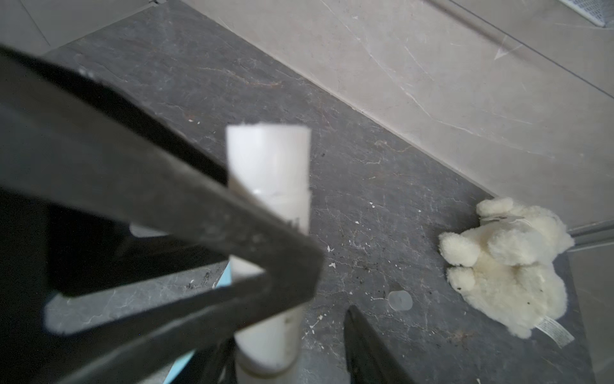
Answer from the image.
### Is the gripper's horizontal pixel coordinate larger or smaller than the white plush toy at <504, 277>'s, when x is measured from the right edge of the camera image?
larger

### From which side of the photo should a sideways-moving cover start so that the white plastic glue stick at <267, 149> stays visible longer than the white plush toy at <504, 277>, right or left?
right

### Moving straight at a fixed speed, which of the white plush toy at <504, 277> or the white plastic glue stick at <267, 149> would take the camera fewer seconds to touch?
the white plastic glue stick

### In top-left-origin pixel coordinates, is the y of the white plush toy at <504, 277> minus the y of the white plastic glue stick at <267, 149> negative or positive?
positive

